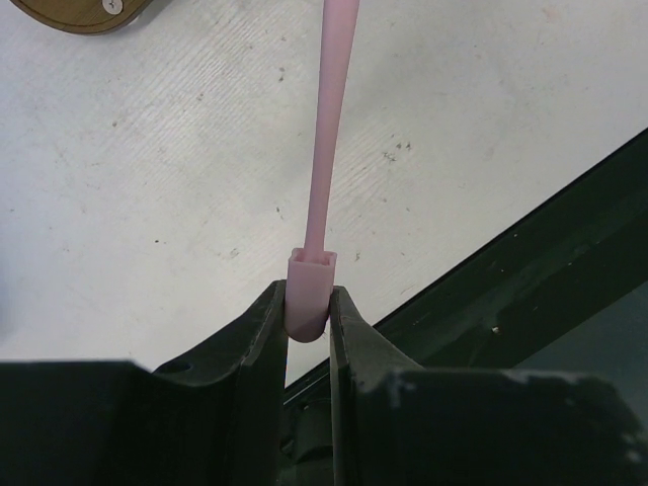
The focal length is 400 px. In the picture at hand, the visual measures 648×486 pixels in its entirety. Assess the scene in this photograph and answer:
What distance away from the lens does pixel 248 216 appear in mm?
324

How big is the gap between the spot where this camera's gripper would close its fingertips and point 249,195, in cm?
18.5

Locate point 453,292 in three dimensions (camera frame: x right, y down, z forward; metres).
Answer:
(0.120, 0.041, 0.364)

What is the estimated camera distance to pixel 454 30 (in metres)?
0.281

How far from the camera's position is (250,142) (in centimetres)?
30.1

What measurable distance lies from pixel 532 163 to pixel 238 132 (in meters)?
0.237

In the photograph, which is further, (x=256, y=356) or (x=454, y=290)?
(x=454, y=290)

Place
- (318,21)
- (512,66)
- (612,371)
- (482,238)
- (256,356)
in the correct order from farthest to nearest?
(612,371), (482,238), (512,66), (318,21), (256,356)

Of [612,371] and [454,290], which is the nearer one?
[454,290]

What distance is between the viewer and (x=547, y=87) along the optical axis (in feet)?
0.987

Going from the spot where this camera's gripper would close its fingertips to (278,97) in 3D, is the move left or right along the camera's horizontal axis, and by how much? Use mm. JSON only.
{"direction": "left", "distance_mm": 26}

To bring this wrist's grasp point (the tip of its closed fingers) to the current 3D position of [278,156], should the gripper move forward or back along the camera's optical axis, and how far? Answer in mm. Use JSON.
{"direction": "forward", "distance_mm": 157}

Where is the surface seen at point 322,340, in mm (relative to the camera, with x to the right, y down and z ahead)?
(0, 21, 91)

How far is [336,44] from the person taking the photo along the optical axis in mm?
115

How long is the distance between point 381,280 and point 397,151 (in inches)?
4.50

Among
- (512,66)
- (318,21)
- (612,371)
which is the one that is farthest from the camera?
(612,371)

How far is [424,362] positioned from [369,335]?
1.065 feet

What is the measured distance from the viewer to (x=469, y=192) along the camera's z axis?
1.082 feet

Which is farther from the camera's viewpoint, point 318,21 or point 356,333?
point 318,21

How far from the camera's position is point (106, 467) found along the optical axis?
2.9cm

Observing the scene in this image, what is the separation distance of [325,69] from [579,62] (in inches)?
10.86

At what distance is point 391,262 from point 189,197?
0.580ft

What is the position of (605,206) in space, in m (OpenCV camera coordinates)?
(0.246, -0.036, 0.341)

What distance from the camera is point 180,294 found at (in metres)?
0.347

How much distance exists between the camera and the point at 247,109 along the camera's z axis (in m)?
0.291

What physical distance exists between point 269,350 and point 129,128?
26.7 centimetres

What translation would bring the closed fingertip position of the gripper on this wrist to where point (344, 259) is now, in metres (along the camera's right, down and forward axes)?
(0.025, -0.007, 0.196)
